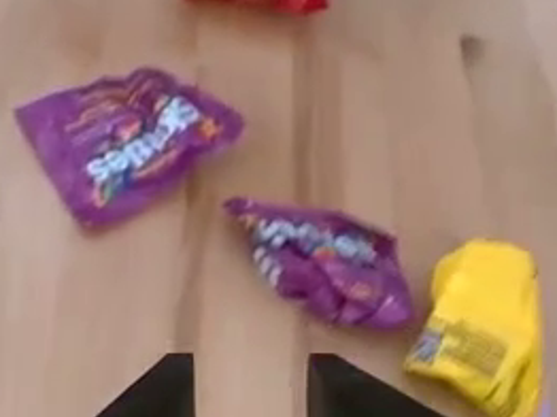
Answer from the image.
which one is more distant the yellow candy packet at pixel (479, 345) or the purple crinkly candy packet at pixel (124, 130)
the purple crinkly candy packet

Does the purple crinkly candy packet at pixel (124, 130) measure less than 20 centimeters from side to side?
yes

